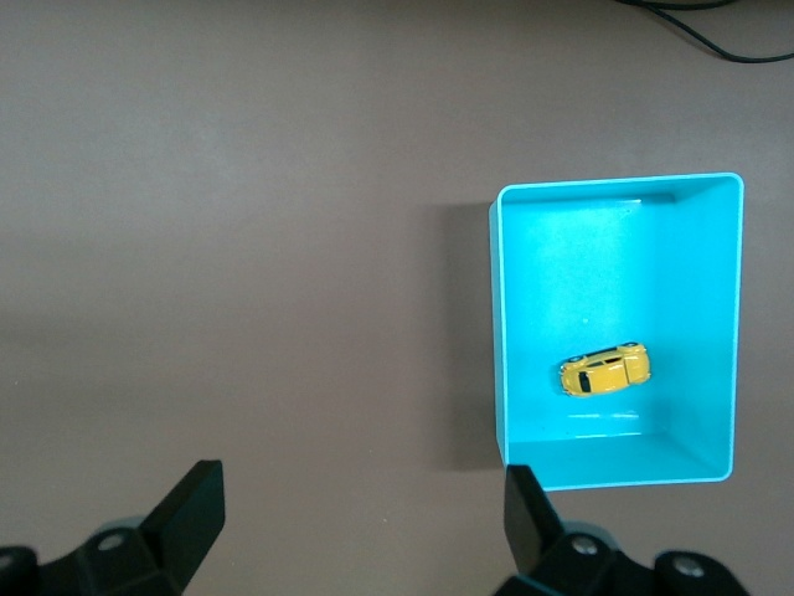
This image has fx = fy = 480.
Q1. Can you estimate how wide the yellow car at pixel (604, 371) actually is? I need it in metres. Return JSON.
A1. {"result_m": 0.050}

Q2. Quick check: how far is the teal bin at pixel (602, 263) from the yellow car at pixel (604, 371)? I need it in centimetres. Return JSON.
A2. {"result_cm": 12.8}

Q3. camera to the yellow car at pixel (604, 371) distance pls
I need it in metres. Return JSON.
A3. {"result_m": 0.556}

